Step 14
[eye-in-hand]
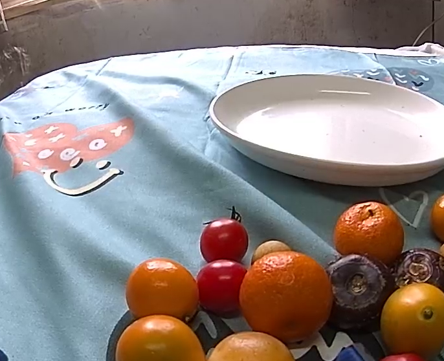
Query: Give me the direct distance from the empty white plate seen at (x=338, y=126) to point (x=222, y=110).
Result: approx. 12.2 centimetres
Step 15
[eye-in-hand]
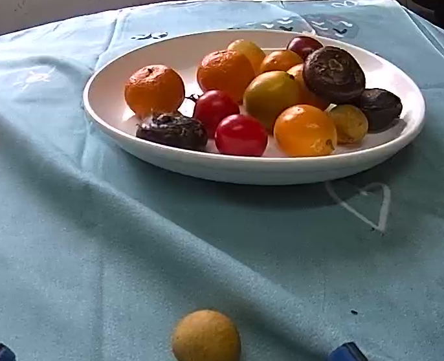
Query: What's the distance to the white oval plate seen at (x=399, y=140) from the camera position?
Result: approx. 21.2 centimetres
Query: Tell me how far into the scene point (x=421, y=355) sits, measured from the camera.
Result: approx. 14.3 centimetres
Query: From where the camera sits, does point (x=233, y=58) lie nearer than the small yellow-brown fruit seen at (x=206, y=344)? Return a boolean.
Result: false
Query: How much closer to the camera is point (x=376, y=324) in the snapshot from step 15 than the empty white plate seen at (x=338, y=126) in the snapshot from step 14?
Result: 24.9 centimetres
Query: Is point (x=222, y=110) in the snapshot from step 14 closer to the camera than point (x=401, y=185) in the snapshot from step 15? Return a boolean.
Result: false
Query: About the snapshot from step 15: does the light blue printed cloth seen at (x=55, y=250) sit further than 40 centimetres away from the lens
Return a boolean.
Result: false
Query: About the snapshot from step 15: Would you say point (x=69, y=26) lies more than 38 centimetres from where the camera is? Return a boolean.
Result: true
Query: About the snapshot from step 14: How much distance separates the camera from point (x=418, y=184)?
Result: approx. 30.7 centimetres
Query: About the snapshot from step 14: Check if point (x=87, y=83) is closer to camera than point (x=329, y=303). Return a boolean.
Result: false
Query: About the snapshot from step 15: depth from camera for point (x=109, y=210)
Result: approx. 19.7 centimetres
